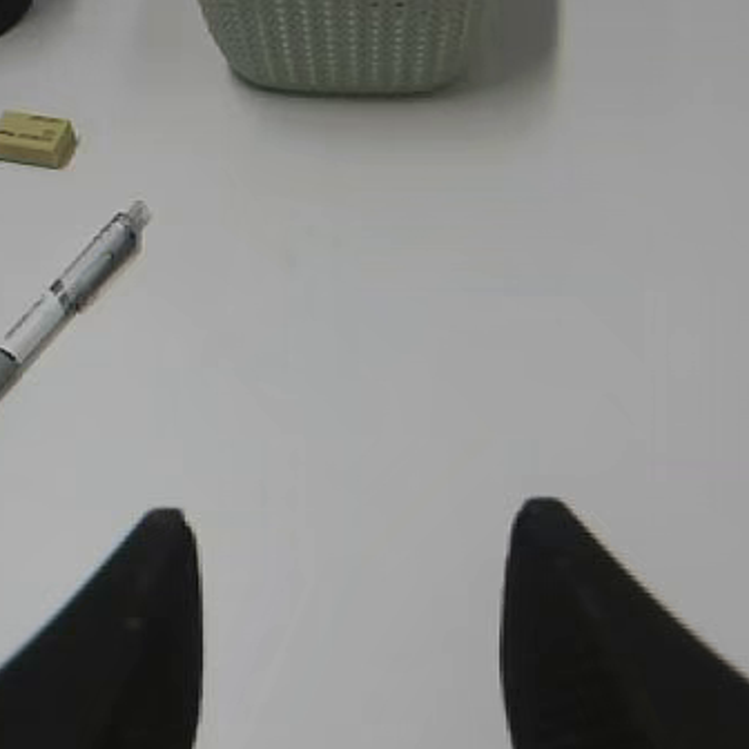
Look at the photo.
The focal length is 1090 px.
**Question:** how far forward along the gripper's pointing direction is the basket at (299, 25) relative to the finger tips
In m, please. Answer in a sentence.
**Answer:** The along-axis distance from the fingertips to the basket at (299, 25) works out to 0.401 m.

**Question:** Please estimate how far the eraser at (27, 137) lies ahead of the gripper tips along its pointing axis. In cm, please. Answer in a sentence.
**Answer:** For the fingertips to be even with the eraser at (27, 137), the arm must advance 39.3 cm.

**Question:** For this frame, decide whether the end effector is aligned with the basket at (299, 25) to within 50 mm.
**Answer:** yep

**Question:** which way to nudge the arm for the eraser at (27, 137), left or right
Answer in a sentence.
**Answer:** The side of the gripper that the eraser at (27, 137) is on is the left.

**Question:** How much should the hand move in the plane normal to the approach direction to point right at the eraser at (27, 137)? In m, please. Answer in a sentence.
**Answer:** To center the eraser at (27, 137) on the tool axis, the gripper moves 0.139 m left and 0.038 m down.

